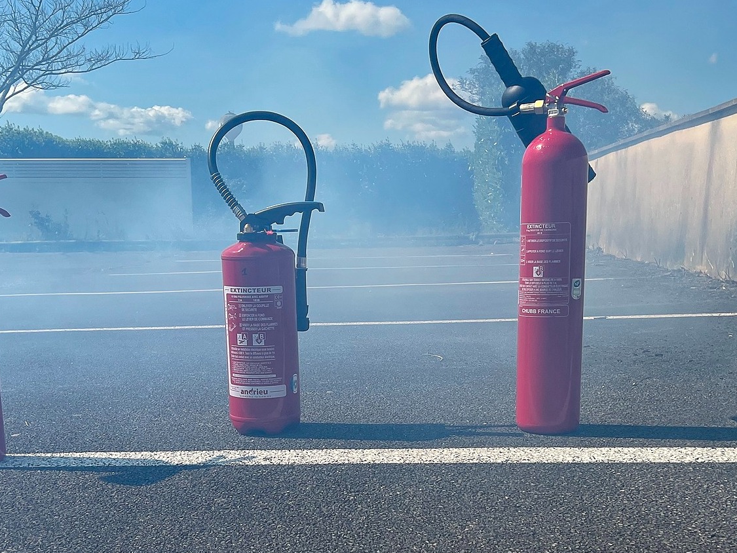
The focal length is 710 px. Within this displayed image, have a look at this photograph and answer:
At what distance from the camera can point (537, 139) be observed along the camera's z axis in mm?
3465

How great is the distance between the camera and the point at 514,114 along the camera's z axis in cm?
366

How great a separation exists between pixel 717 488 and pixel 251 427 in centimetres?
213

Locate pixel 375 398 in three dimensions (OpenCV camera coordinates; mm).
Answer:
(41, 730, 4217)

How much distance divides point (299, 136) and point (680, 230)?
9.13 m

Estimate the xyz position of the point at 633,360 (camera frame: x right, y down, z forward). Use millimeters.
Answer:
(1882, 592, 4959)

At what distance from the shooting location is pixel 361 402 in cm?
414

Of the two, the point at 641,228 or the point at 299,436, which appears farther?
the point at 641,228

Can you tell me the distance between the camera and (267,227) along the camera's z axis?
370cm

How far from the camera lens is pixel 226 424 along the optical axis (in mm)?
3769

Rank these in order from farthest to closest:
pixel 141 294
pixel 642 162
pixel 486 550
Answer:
pixel 642 162, pixel 141 294, pixel 486 550

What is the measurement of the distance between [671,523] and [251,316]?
2102 mm

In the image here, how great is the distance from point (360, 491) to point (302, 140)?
1.88 m

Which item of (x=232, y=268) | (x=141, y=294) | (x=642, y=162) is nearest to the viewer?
(x=232, y=268)

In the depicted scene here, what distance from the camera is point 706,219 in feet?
33.0

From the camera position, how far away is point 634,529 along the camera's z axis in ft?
7.67

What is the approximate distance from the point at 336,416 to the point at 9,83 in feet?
79.3

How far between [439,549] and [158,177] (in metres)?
27.5

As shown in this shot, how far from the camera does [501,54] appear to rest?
368 centimetres

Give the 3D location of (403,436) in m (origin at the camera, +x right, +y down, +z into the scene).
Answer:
(0.17, 0.78, 3.47)

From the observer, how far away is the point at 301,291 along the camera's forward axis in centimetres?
389

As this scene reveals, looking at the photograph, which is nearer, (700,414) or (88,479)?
(88,479)

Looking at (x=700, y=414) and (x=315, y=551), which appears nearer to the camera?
(x=315, y=551)
